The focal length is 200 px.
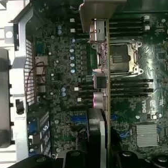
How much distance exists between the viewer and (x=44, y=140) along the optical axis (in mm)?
344

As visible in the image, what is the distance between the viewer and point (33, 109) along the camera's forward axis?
34.8 centimetres

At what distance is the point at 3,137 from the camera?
414mm

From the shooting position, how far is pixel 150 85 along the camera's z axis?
1.353 feet

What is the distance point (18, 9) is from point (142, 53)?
0.256m

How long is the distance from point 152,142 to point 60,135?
0.611 feet

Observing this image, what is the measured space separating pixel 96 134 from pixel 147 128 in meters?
0.308

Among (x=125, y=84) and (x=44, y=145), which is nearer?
(x=44, y=145)

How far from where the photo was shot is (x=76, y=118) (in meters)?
0.412

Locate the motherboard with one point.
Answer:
(155, 81)

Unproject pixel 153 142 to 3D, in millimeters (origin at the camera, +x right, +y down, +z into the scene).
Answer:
(143, 119, 413)

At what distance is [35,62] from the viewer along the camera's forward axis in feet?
1.249

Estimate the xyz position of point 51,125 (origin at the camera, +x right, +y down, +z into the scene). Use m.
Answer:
(-0.065, 0.083, 0.415)

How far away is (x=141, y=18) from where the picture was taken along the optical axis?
0.403m

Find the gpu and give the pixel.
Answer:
[98,137]

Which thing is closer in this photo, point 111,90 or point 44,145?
point 44,145

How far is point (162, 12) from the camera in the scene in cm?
40.6

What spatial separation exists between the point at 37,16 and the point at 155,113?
0.293 meters
